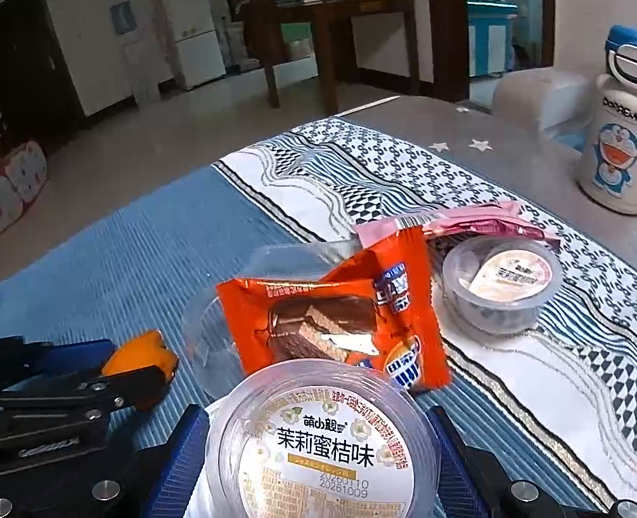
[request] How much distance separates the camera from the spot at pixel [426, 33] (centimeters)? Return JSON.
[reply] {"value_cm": 220.2}
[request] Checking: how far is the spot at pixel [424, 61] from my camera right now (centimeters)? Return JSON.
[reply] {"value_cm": 236.0}
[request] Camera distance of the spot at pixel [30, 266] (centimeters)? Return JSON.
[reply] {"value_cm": 35.0}
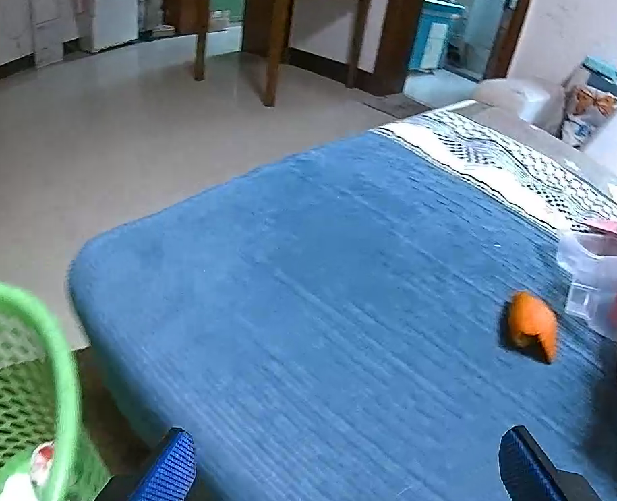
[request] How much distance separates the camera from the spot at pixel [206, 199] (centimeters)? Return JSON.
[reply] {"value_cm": 31.6}
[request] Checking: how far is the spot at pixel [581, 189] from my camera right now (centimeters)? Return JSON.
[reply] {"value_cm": 42.5}
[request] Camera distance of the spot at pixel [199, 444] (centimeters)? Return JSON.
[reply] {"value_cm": 17.5}
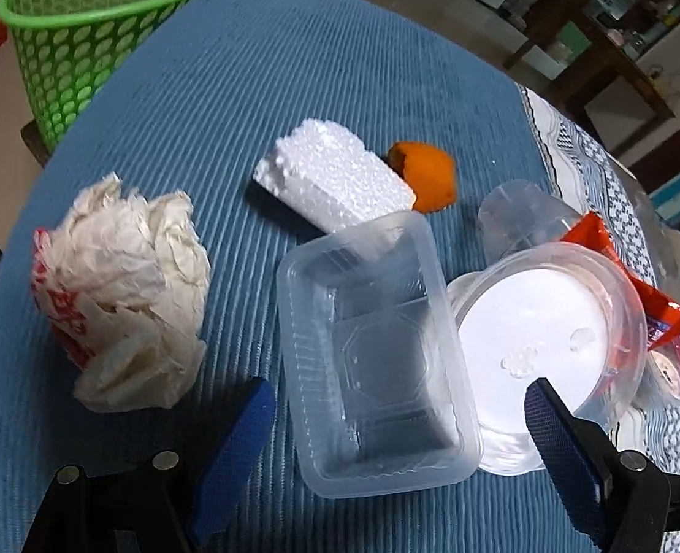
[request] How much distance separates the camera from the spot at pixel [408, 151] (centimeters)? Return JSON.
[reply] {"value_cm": 16.8}
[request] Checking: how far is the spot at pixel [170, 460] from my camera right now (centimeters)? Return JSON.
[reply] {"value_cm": 6.8}
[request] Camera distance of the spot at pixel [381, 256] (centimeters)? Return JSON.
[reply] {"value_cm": 11.8}
